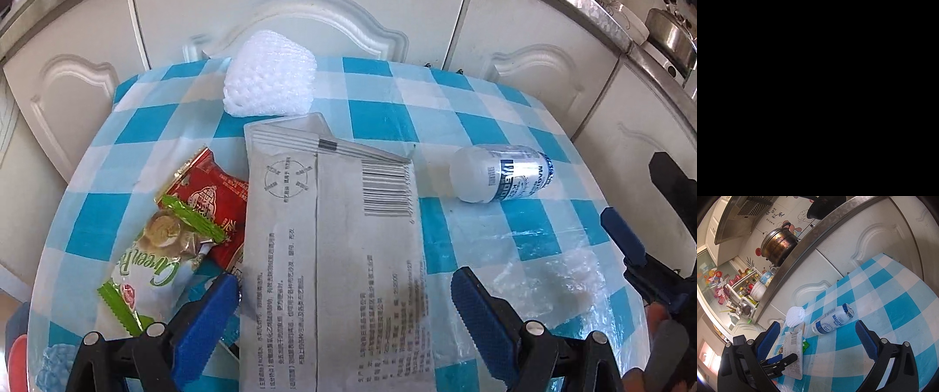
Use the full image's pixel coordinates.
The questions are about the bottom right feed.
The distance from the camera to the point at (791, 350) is 21.0 cm.
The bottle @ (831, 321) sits 17.9 cm from the camera.
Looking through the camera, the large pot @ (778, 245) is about 46.3 cm away.
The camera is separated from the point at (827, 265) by 34.3 cm.
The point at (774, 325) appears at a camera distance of 9.2 cm.
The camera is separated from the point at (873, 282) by 20.5 cm.
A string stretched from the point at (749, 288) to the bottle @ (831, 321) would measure 81.0 cm.
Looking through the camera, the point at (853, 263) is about 32.2 cm away.
